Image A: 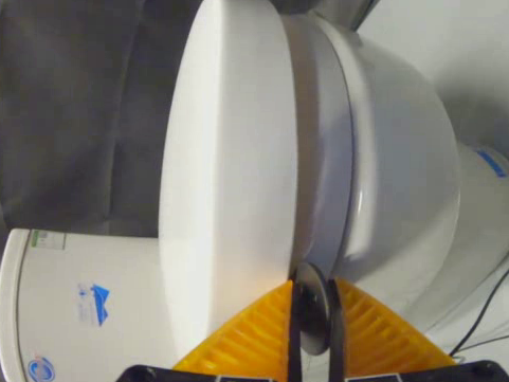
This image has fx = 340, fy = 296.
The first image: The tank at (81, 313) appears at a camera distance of 0.447 m.
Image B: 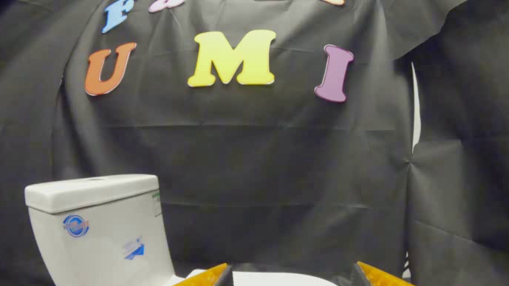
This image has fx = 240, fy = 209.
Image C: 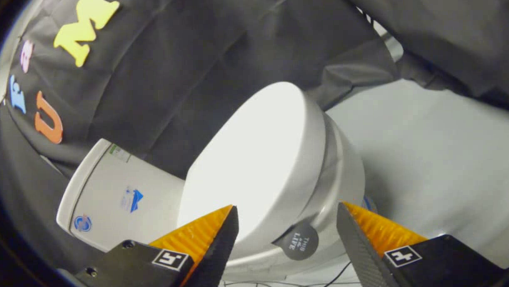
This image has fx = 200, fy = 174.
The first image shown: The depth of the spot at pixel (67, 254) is 0.532 m.
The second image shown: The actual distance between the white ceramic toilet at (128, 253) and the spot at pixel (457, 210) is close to 1.016 m.
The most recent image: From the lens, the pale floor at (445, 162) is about 0.341 m away.
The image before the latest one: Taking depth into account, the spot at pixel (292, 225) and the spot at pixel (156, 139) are 0.824 m apart.
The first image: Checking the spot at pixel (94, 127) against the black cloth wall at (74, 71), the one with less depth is the black cloth wall at (74, 71).
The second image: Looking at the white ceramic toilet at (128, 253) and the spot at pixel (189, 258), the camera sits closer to the white ceramic toilet at (128, 253).
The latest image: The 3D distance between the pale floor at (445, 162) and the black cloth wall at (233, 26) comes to 1.023 m.
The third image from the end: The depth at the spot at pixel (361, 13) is 0.822 m.
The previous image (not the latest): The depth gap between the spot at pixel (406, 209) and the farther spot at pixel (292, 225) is 0.203 m.
